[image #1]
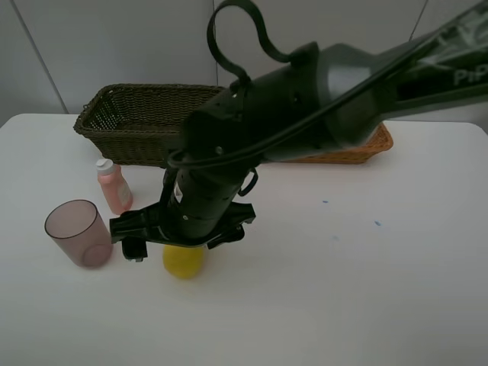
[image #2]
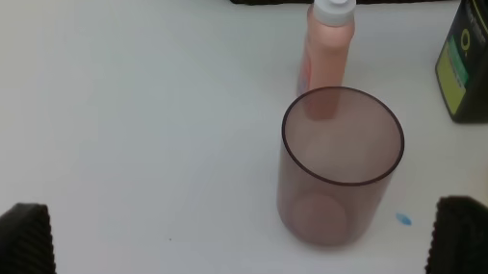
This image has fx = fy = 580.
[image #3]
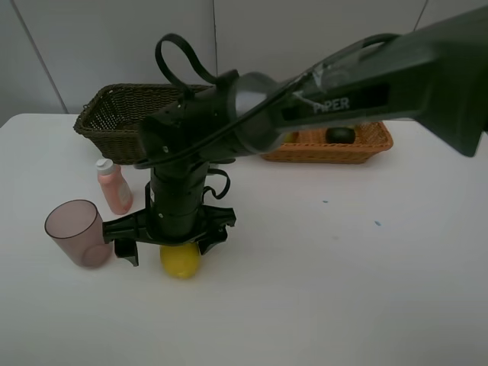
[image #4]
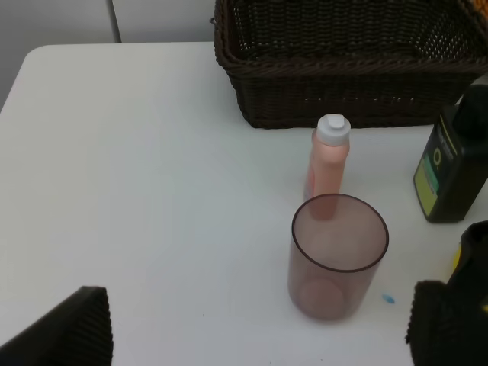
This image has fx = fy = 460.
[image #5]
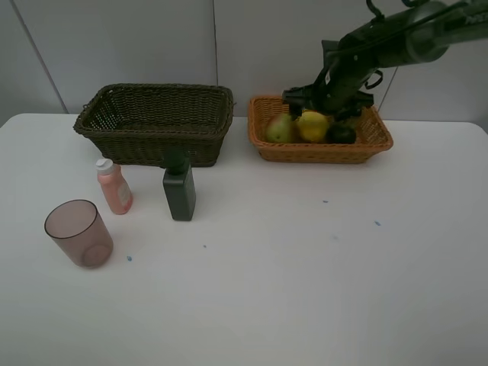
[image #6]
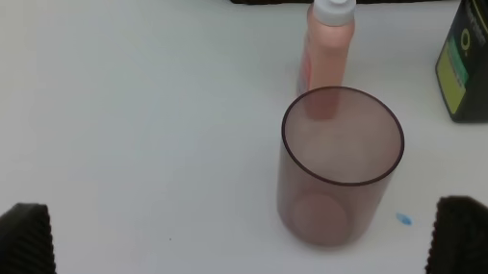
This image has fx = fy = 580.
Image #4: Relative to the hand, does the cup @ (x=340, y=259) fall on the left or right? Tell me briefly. Right, that's it.
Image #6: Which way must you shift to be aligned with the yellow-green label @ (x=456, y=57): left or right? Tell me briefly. Looks like right.
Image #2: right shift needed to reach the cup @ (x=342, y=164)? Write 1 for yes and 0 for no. 1
